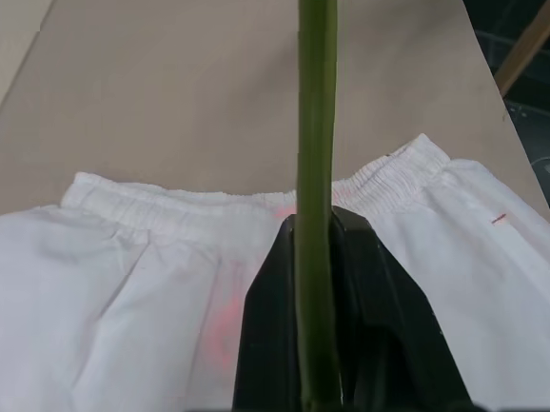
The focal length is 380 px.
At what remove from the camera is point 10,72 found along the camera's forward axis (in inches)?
11.83

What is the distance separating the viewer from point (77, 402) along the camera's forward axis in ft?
0.576

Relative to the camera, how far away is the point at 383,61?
316 mm

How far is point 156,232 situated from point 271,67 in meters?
0.172

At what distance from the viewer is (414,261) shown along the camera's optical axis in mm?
212

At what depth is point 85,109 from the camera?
11.12 inches

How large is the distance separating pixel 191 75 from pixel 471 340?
0.269 meters

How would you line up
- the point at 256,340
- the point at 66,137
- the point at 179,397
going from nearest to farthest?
1. the point at 256,340
2. the point at 179,397
3. the point at 66,137

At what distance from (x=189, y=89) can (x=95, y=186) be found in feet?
0.360

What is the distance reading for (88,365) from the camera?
182 mm

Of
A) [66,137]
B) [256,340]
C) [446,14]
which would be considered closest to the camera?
[256,340]

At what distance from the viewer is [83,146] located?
265 mm

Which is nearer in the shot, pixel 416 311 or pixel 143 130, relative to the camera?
pixel 416 311

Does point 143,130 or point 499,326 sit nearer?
point 499,326

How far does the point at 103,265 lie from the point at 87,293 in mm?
17

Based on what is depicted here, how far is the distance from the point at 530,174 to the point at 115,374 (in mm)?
288

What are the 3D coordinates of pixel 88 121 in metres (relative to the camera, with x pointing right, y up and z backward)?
(-0.137, 0.062, -0.277)

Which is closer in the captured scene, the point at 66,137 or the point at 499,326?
the point at 499,326

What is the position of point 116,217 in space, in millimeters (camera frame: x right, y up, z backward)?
(-95, -7, -228)

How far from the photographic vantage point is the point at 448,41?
33.1 cm

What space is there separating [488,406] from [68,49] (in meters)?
0.387

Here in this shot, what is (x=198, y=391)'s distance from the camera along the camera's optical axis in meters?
0.180

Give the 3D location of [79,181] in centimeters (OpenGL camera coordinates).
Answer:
(-12.3, 1.6, -23.8)
